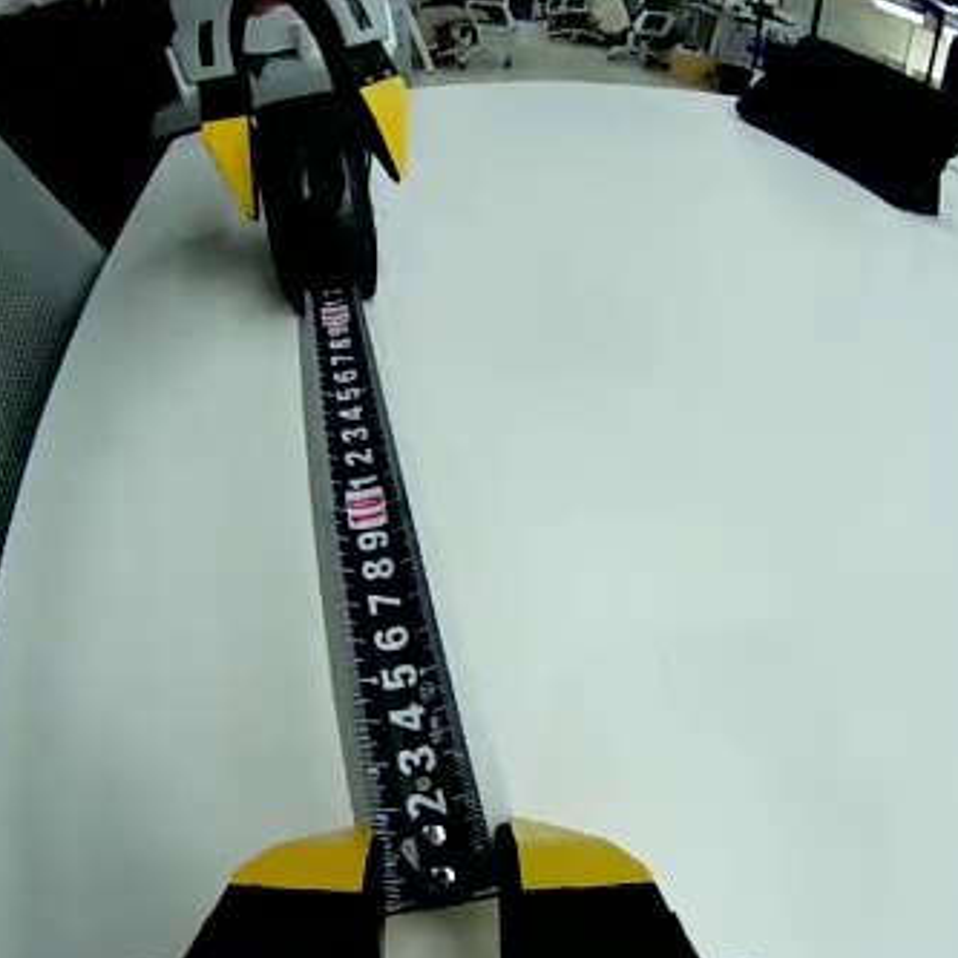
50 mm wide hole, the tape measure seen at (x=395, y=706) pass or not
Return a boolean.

True

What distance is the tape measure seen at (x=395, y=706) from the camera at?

I'd estimate 13.6 cm.

